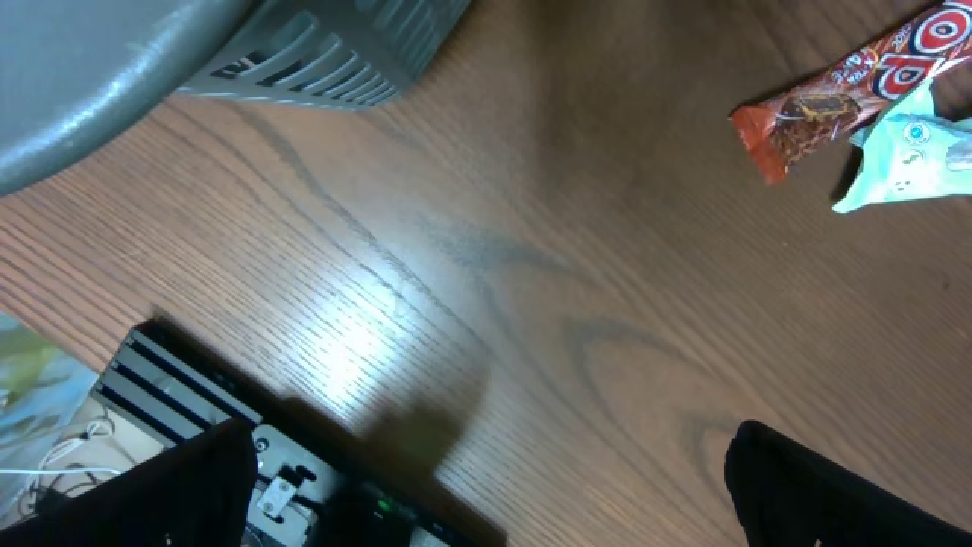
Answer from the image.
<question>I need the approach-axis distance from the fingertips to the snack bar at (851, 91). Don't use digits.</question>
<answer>Twenty-five centimetres.</answer>
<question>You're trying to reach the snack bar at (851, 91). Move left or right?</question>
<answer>Right.</answer>
